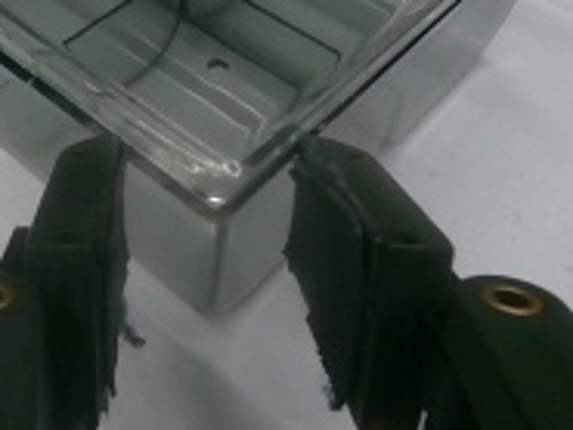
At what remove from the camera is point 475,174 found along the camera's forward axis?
169 mm

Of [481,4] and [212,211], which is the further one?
[481,4]

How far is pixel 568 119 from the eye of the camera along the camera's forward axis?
0.604 feet

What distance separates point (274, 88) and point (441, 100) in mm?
43

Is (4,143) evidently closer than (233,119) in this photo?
Yes

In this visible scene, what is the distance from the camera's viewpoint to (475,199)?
165 mm

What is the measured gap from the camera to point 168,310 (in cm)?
13.7

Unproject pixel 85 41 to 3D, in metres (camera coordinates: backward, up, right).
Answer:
(-0.175, 0.047, -0.055)

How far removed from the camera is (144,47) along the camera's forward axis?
0.583 ft

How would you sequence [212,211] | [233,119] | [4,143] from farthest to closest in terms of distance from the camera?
[233,119] > [4,143] > [212,211]

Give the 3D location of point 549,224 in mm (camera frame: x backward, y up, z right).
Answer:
(-164, -2, 57)

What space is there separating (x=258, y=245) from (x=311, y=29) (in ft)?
0.33

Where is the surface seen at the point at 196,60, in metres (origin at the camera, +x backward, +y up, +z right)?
(-0.178, 0.042, -0.024)

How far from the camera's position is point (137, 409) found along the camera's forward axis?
0.12 m

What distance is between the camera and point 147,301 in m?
0.14

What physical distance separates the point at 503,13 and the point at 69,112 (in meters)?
0.13

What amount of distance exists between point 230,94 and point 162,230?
0.08m

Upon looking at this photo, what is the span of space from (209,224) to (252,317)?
0.05 meters

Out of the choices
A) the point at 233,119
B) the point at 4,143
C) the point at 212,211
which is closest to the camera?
the point at 212,211

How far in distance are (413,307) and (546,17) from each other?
16.0cm

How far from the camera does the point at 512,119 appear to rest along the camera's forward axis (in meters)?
0.18

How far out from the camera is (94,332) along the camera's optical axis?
69 mm
